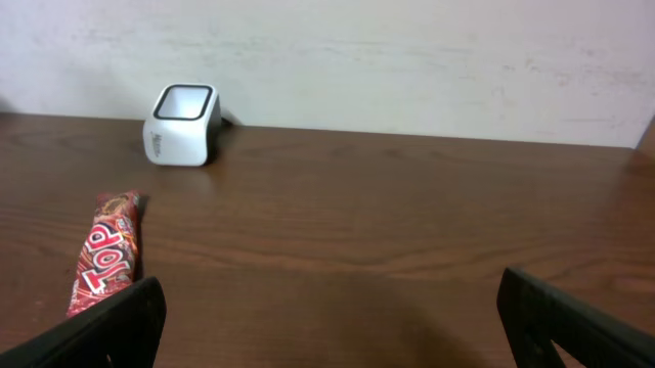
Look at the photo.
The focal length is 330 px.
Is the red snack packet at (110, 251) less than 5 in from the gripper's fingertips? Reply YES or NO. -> NO
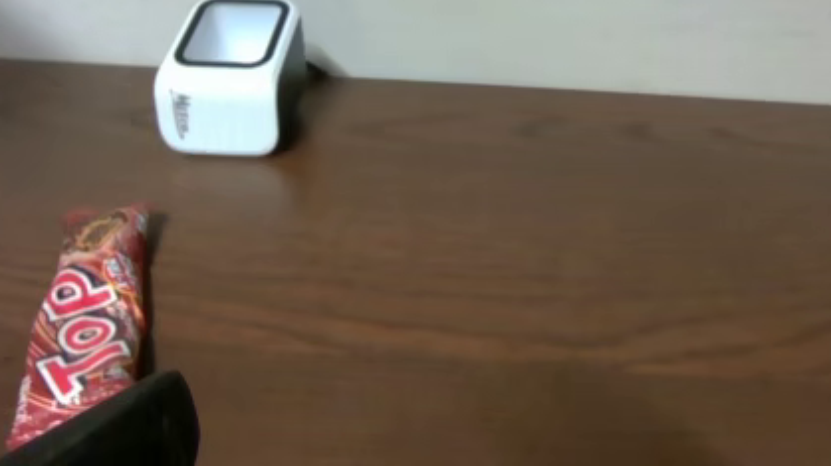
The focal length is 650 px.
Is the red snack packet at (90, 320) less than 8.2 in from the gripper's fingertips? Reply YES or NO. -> NO
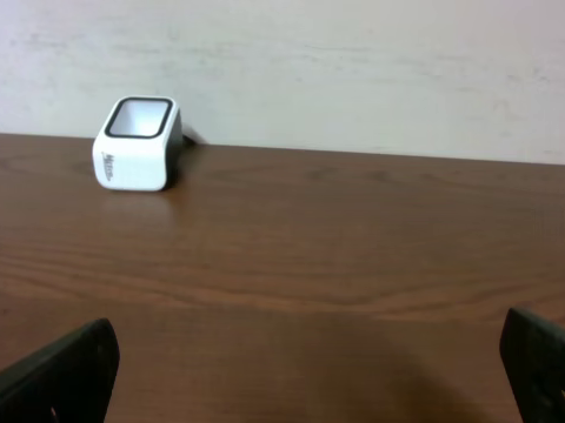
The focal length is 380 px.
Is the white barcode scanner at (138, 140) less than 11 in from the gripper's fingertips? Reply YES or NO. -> NO
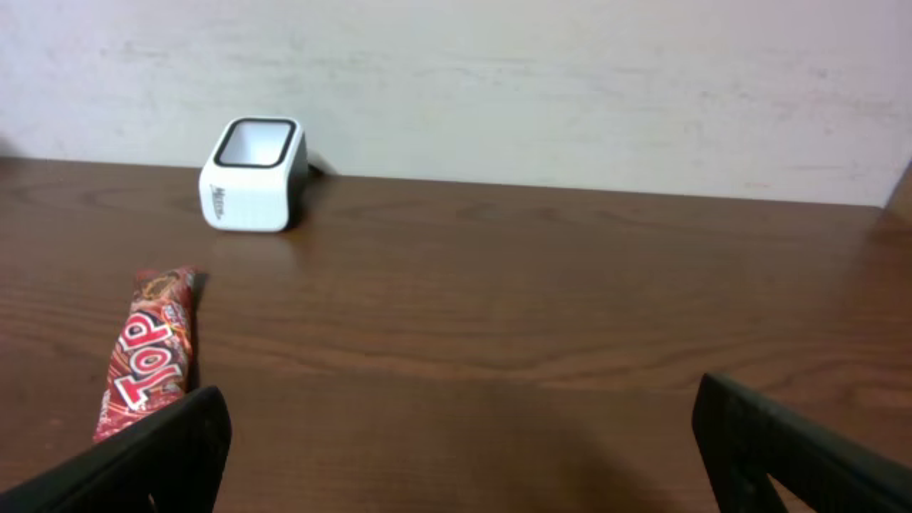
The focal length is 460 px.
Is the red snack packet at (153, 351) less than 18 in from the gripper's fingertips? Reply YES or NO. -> YES
